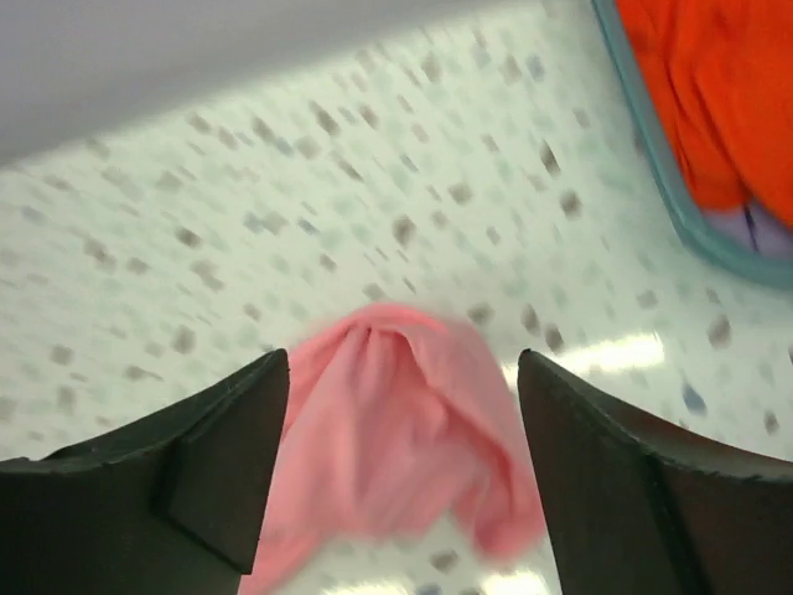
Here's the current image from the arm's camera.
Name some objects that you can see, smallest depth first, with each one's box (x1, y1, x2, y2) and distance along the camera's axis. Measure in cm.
- grey plastic basket: [591, 0, 793, 289], 29.0 cm
- purple cloth: [704, 202, 793, 259], 34.5 cm
- orange cloth: [617, 0, 793, 228], 34.7 cm

